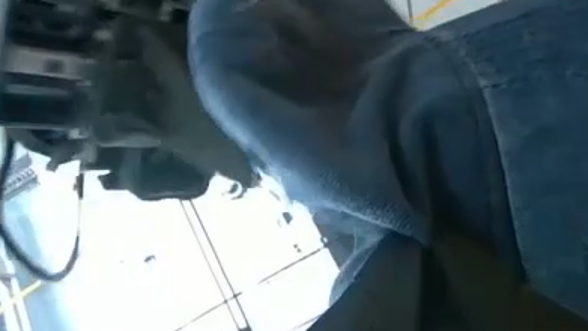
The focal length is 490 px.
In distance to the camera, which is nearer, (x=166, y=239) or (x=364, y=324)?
(x=364, y=324)

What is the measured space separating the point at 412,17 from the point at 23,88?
3.970 metres

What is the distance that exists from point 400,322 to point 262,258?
336.8 cm

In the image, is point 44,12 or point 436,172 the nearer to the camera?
point 436,172

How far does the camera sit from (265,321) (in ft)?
10.641

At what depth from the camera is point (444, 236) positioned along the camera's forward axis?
0.092 m

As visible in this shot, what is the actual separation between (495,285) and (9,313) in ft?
9.383

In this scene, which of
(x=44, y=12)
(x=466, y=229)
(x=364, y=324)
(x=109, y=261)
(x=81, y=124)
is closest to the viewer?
(x=364, y=324)

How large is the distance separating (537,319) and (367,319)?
0.072 feet

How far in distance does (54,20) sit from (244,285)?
3238mm

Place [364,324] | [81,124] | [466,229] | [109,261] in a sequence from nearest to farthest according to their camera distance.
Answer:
1. [364,324]
2. [466,229]
3. [81,124]
4. [109,261]

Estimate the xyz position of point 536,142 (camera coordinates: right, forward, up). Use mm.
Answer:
(55, 105, 5)

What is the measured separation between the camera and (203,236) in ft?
11.125

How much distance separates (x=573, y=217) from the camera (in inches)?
3.98

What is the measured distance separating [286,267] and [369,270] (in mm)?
3325

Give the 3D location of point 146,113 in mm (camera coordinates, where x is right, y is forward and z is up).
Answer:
(-60, 214, 22)

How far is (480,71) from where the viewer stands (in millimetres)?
112

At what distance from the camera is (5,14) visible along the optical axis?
0.610 feet

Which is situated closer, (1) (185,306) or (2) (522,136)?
(2) (522,136)

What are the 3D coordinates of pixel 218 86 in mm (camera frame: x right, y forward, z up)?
(-18, 123, 19)

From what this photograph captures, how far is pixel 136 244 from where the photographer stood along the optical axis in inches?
130.93

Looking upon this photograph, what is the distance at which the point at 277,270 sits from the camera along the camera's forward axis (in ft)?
10.928

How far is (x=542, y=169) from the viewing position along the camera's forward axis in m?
0.104
